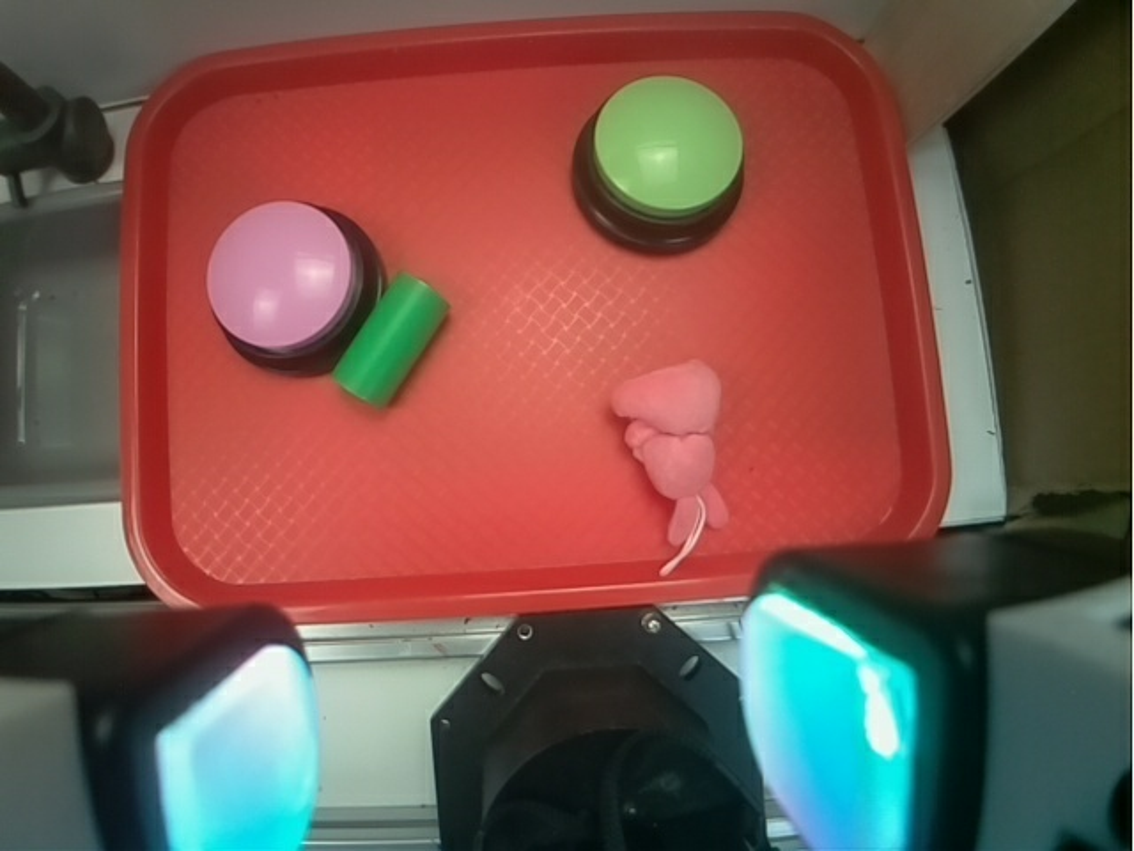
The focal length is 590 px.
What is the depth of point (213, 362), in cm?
29.5
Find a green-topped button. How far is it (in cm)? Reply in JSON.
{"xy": [665, 158], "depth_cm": 27.3}
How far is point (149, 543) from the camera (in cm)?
28.3
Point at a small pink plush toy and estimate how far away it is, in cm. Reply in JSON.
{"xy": [674, 438], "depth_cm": 26.6}
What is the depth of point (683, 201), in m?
0.28
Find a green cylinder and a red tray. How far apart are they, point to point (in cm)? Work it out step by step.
Green cylinder: pixel (392, 339), depth ≈ 26.9 cm
Red tray: pixel (516, 515), depth ≈ 29.0 cm
Gap in the image plane ≈ 10.1 cm
Depth gap = 29.0 - 26.9 = 2.1 cm
Distance = √(gap in the image plane² + depth gap²) = √(10.1² + 2.1²) = 10.3 cm
